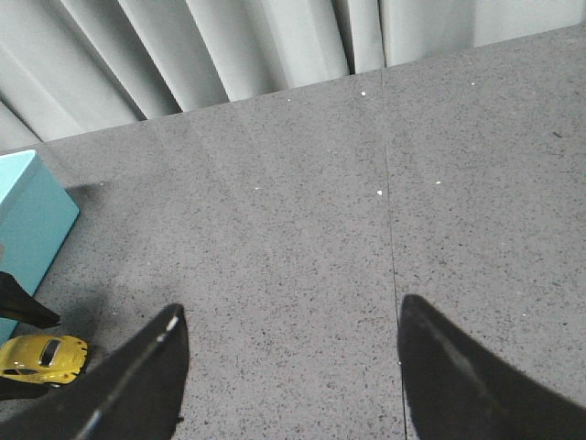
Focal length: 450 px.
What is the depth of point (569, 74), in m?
0.50
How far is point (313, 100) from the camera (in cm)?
62.7
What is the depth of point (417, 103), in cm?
55.4
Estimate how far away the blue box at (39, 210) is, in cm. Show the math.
Actual size ≈ 15.1 cm
Opposite edges: (39, 158), (39, 284)
Size in the image = 284 − 158 = 126 px
Distance = focal length × actual size / size in the image = 450 × 15.1 / 126 = 53.9 cm
